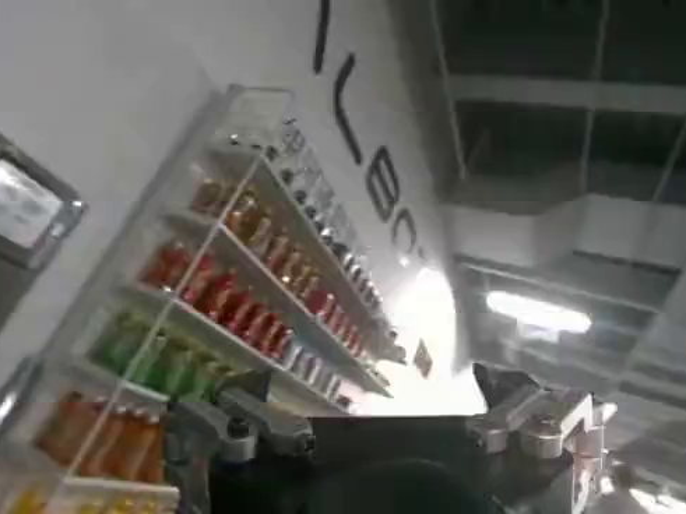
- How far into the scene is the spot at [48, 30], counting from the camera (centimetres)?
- 130.8 centimetres
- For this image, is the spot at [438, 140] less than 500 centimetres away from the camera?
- yes
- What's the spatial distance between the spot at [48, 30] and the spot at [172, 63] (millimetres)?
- 429 millimetres
